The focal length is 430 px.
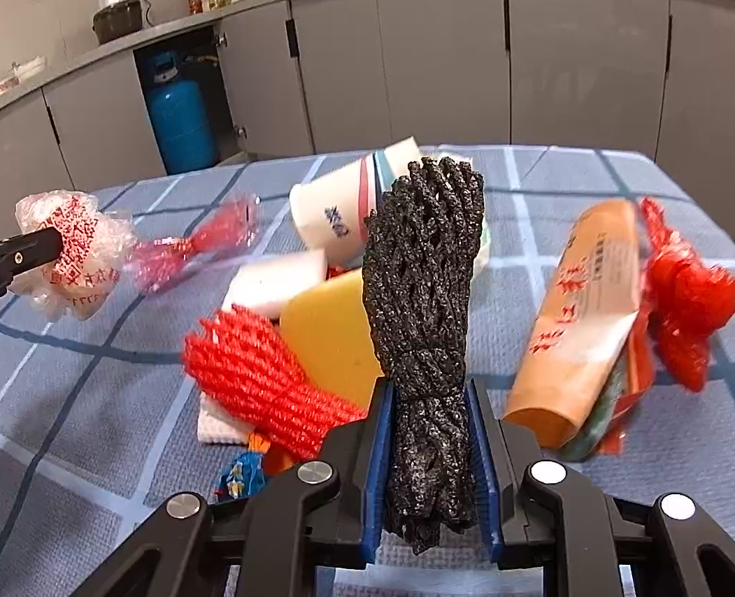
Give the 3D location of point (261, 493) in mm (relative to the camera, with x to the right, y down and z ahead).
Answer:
(-21, 36, 74)

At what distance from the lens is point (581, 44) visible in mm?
860

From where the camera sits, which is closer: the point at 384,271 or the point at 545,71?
the point at 384,271

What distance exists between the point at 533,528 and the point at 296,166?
0.470 metres

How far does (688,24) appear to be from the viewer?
647 millimetres

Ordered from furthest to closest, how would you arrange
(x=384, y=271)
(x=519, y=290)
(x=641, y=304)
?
1. (x=519, y=290)
2. (x=641, y=304)
3. (x=384, y=271)

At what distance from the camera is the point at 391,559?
0.498ft

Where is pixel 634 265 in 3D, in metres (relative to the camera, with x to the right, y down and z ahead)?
(0.144, -0.017, 0.202)

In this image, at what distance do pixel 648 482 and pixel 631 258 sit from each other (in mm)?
122

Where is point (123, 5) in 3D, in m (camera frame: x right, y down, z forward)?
(-1.098, -1.213, 1.303)

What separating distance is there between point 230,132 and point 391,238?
2.104 metres

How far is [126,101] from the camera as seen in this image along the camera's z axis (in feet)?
4.460

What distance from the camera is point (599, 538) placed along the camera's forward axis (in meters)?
0.055

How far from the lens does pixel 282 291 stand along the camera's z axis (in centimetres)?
23.0

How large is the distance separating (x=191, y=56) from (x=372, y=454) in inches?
83.38

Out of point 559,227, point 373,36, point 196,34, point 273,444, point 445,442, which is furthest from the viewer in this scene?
point 196,34

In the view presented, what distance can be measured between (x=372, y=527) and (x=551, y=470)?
0.118 feet

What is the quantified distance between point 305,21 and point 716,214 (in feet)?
4.859

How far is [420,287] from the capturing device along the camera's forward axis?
0.120 metres

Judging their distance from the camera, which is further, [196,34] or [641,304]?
[196,34]

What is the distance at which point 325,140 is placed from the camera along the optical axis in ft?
5.266

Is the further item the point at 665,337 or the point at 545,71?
the point at 545,71

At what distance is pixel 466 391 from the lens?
0.111m
